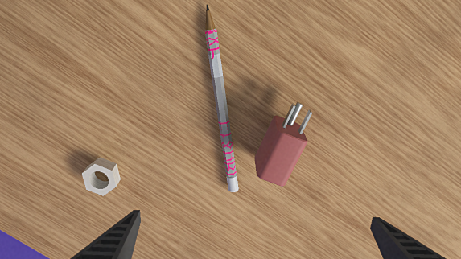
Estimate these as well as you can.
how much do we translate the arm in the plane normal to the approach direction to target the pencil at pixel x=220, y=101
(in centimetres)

1.4 cm to the left and 0.4 cm up to line up with the pencil at pixel x=220, y=101.

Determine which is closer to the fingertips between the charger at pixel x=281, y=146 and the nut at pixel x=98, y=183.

The charger — that one's closer.

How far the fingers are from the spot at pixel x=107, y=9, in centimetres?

I estimate 19.7 cm.

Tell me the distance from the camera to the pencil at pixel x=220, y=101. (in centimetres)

It's roughly 29.3 cm from the lens.

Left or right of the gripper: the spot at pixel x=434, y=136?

Right, judging by the image.

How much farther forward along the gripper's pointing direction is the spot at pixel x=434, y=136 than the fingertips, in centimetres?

About 14.9 cm along the axis.

